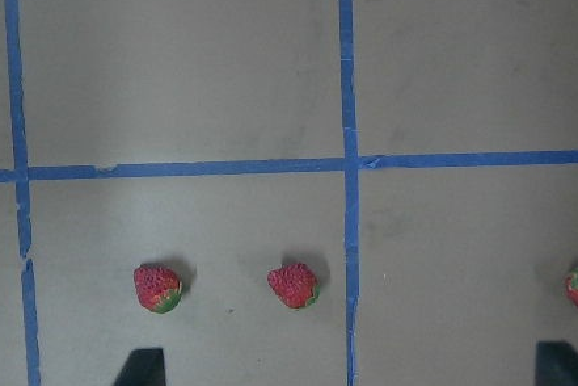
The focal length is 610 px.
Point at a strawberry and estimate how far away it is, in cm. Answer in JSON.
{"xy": [294, 282], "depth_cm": 42.9}
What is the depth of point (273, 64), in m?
0.442
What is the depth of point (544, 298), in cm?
46.1
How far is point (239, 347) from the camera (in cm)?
46.2
